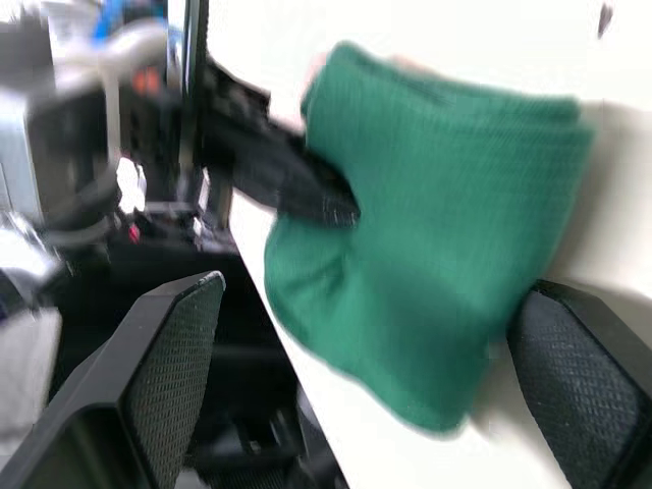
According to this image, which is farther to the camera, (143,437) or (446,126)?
(446,126)

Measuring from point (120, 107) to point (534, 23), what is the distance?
13.6cm

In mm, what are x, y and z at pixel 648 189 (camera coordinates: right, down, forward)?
(58, -10, 70)

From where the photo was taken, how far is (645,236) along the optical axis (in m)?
0.07

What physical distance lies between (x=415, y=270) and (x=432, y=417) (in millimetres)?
36

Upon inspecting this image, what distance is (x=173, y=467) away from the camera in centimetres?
7.1

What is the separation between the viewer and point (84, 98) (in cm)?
12.6

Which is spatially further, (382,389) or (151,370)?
(382,389)

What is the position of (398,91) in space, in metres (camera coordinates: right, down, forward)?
(0.019, -0.039, 0.100)

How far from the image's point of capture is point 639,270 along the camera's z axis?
7.0cm

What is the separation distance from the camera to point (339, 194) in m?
0.14

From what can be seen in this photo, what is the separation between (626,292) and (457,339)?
3.5 cm

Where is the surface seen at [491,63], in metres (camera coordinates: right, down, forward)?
(0.041, -0.045, 0.097)

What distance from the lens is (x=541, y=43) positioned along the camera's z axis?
8.7cm

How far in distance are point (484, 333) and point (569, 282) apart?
0.068 ft

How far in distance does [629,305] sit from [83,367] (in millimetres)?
95

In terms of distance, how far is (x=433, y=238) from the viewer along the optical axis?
98 mm

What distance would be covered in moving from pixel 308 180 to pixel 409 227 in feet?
0.16

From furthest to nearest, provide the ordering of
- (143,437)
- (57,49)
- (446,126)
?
(57,49) > (446,126) > (143,437)

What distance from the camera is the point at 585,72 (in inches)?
3.13

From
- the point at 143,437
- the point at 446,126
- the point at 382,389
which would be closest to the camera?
the point at 143,437

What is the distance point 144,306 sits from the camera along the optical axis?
7.3cm

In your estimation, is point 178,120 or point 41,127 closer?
point 41,127
